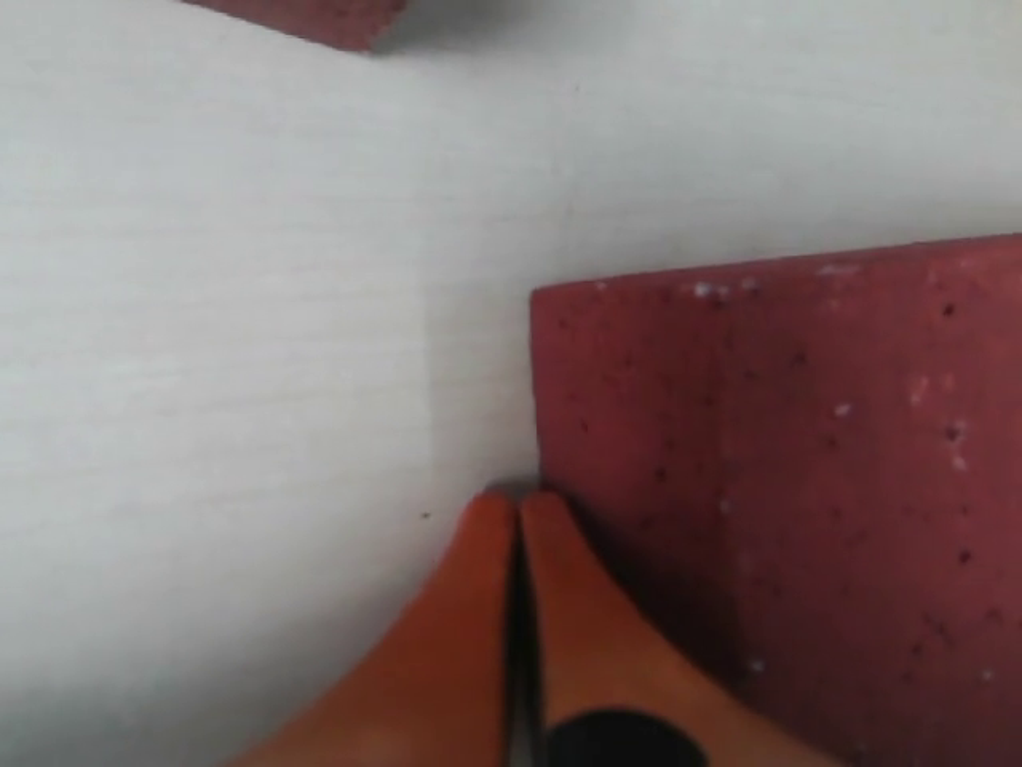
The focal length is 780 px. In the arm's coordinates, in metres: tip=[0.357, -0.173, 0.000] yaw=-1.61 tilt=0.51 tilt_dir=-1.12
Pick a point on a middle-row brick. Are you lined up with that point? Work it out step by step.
Middle-row brick: at (765, 481)
Going straight down, the gripper lands at: (519, 557)
Offset right in the picture ~ 0.008 m
Offset up in the picture ~ 0.022 m
Picture right, in the arm's axes = (cos(yaw), sin(yaw)) = (cos(-1.61), sin(-1.61)) = (-0.039, -0.999)
Picture up, in the arm's axes = (-sin(yaw), cos(yaw)) = (0.999, -0.039)
Move = offset right * picture right + offset up * picture up = 0.008 * (-0.039, -0.999) + 0.022 * (0.999, -0.039) = (0.022, -0.009) m
Goal = tip + move = (0.357, -0.173) + (0.022, -0.009) = (0.379, -0.182) m
Distance to move = sqrt(0.022**2 + (-0.009)**2) = 0.024 m
Lined up (within 0.02 m)? 0.024 >= 0.02, so no
